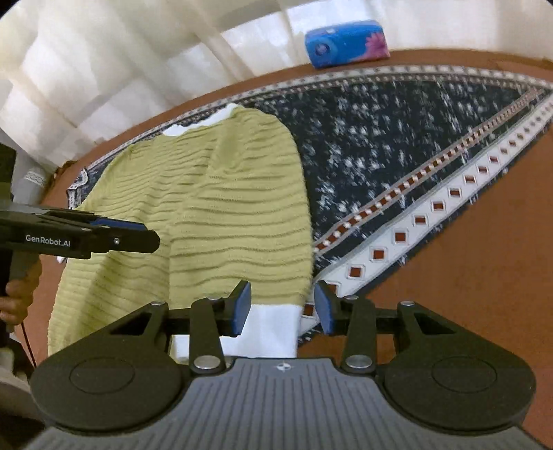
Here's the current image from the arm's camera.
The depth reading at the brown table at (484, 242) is 15 cm.
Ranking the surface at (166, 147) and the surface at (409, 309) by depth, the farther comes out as the surface at (166, 147).
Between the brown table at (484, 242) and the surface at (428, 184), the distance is 7 cm.
